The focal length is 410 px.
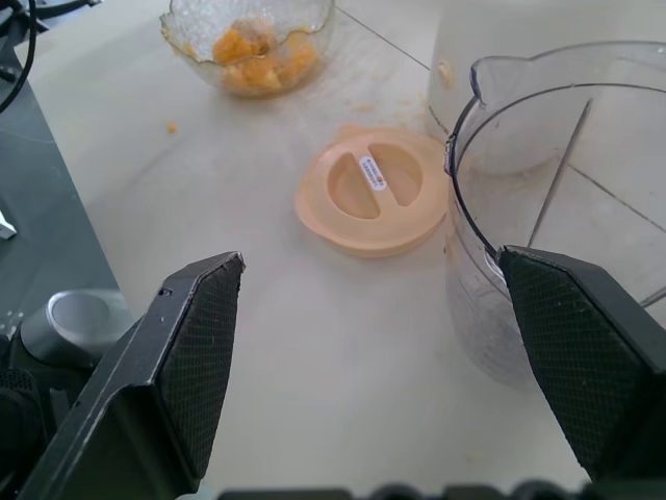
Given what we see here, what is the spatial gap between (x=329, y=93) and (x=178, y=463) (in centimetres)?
44.2

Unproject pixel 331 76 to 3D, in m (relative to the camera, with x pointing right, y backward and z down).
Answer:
(0.005, -0.467, -0.195)

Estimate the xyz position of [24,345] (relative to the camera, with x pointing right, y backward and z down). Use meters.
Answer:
(-0.306, -0.412, 0.098)

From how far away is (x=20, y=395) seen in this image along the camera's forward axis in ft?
1.04

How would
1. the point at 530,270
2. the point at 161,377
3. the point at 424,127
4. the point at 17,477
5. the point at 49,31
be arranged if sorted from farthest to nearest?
the point at 49,31
the point at 424,127
the point at 17,477
the point at 530,270
the point at 161,377

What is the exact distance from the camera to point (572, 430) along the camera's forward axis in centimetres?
7.2

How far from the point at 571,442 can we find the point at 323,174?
0.31 meters

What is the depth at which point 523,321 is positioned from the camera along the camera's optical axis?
89 mm

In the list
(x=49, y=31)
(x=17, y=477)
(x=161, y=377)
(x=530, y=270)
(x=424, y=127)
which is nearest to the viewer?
(x=161, y=377)

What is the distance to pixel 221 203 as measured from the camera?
396mm

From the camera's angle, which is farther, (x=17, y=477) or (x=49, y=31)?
(x=49, y=31)

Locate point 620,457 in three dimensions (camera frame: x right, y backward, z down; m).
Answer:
(0.045, -0.062, 0.032)

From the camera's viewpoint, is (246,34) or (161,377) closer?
(161,377)

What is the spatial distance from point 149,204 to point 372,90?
10.39 inches

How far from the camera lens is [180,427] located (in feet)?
0.20

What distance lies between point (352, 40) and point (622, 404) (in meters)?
0.52

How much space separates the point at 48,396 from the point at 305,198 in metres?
0.27

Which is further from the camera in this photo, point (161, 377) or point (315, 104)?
point (315, 104)

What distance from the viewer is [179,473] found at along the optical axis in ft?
0.21

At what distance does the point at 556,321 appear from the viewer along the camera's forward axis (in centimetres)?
7.7

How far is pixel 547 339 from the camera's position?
0.260 feet

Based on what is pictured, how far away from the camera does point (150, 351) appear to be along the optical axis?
0.198 ft
